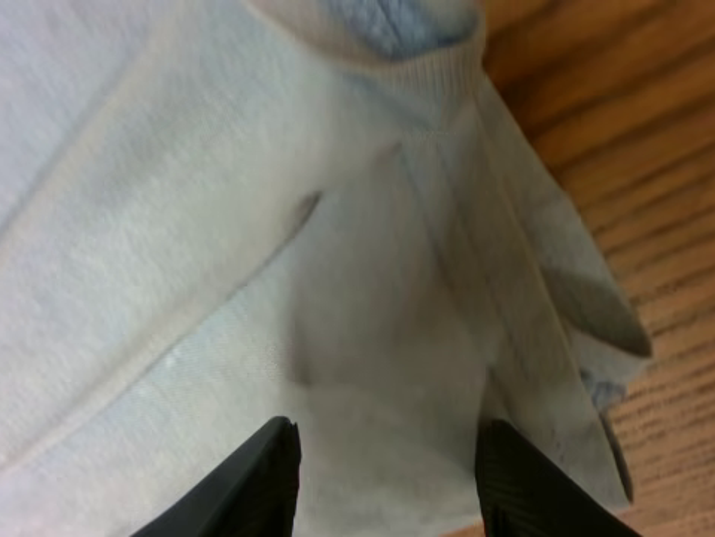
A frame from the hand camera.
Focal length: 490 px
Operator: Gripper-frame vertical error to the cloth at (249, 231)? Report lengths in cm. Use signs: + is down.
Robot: -3.6
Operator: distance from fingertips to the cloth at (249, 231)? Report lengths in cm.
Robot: 5.1
